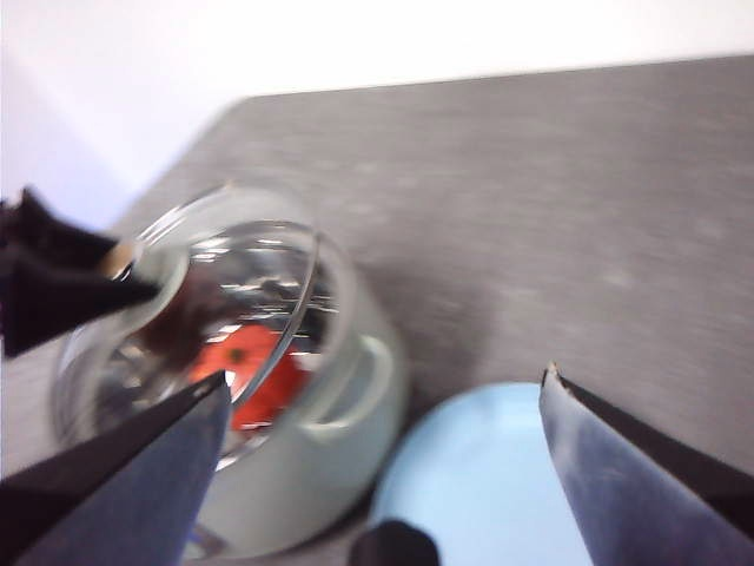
(1) Euclidean distance, fingertips → the lid at (x=242, y=307)? [cm]
Solution: 37.2 cm
